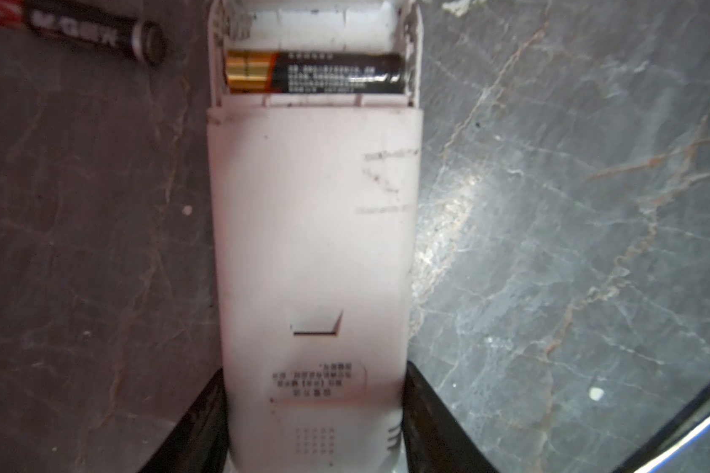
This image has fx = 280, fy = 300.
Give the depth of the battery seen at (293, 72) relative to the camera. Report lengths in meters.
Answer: Roughly 0.068 m.
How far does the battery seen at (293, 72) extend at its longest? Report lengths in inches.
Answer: Roughly 1.7 in.
